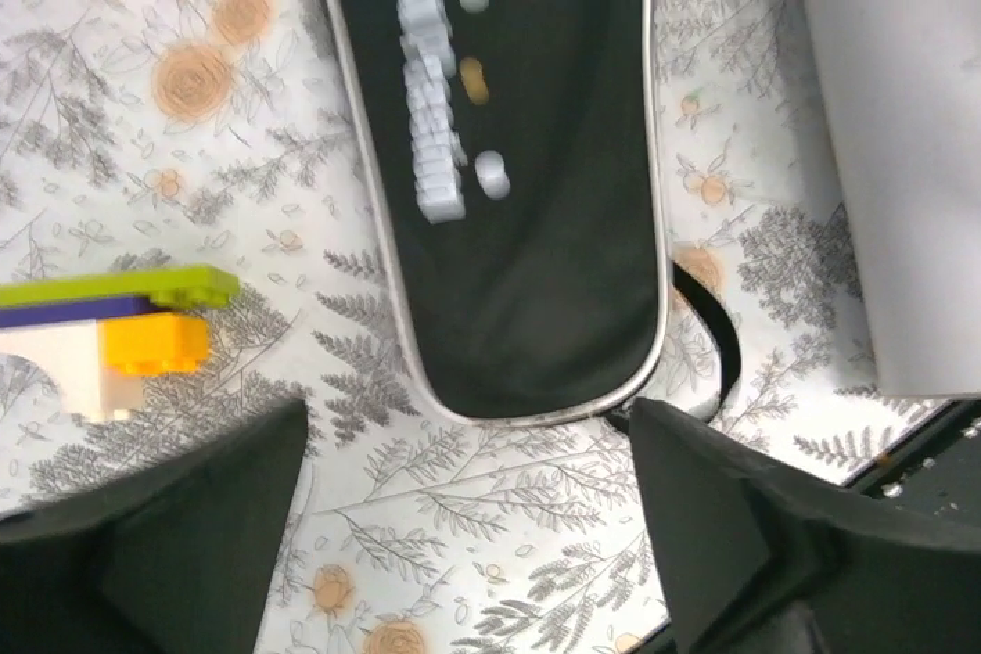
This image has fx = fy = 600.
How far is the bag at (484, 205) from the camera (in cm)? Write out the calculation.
Real span ≈ 11.5 cm
Opposite edges: (376, 220), (655, 183)
Span in the image = √((655 − 376)² + (220 − 183)²) = 281 px
Depth = focal length × real span ÷ span in the image = 600 × 11.5 ÷ 281 = 24.6 cm
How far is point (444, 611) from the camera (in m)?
0.264
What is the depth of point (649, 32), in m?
0.248
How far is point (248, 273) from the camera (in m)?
0.278
